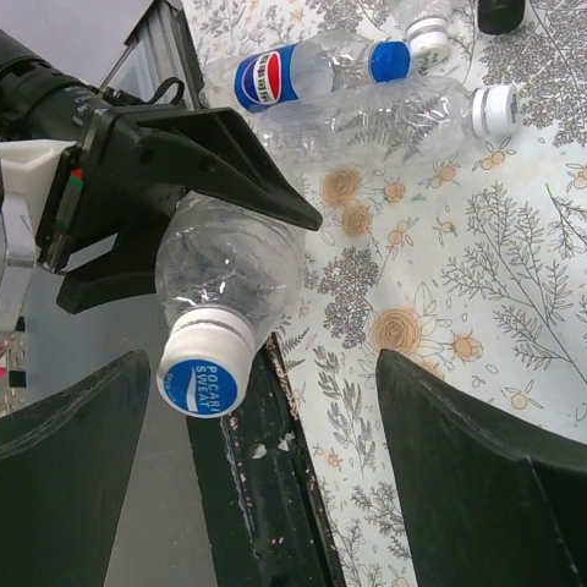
Input: Horizontally in the photo, is the path from the white cap @ (497,109) to the blue-labelled bottle to the right or to the left?
Output: Left
Input: Does the white cap @ (497,109) come in narrower than 0.05 meters? Yes or no?
Output: Yes
